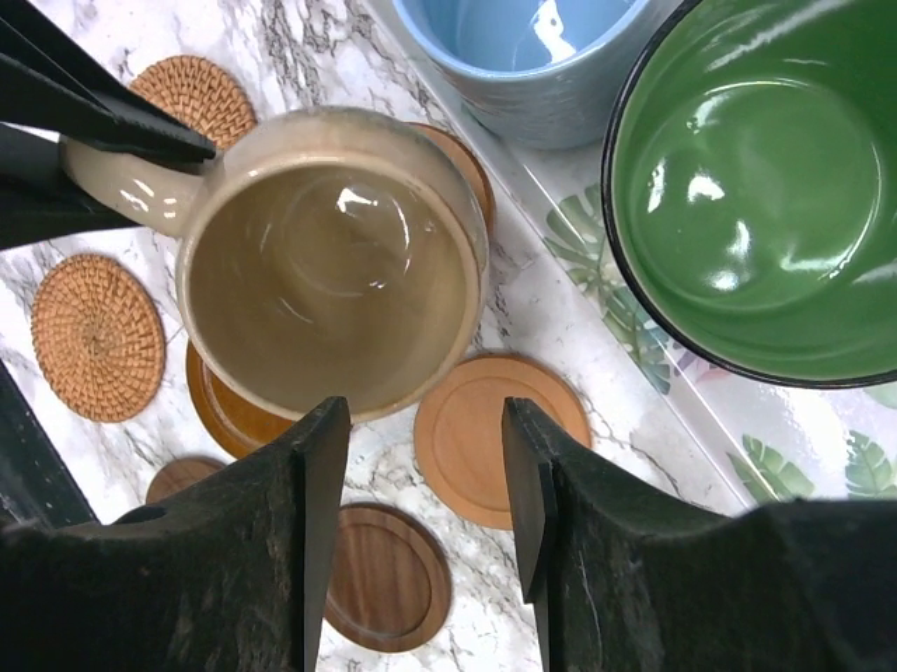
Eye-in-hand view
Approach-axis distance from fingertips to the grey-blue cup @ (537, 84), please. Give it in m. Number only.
0.082
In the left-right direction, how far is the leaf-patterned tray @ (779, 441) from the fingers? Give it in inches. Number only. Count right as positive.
+5.9
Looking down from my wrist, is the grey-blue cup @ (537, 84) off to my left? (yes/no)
no
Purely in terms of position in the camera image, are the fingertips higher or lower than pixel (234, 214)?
lower
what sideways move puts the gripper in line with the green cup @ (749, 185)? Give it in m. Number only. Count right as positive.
+0.126
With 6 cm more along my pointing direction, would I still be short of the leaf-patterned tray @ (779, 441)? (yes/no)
no
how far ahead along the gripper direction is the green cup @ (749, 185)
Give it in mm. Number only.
101
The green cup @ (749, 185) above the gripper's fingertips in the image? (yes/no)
yes
